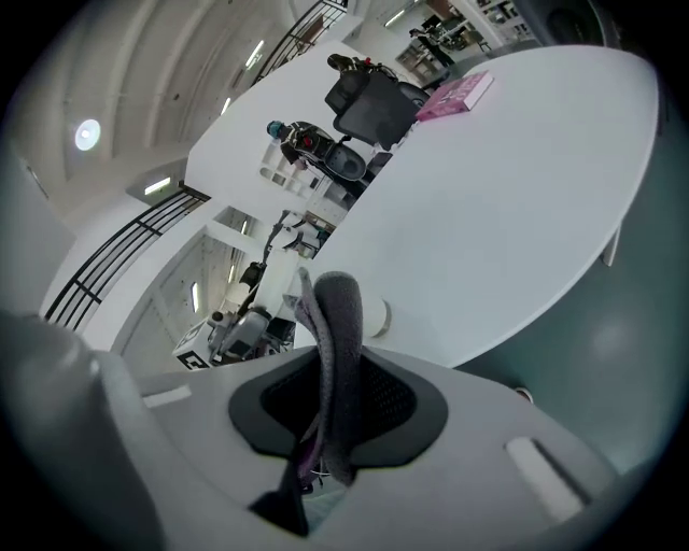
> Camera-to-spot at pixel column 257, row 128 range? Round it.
2.2 meters
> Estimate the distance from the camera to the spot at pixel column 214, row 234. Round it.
2.7 meters
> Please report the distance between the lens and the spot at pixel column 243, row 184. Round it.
2.9 meters
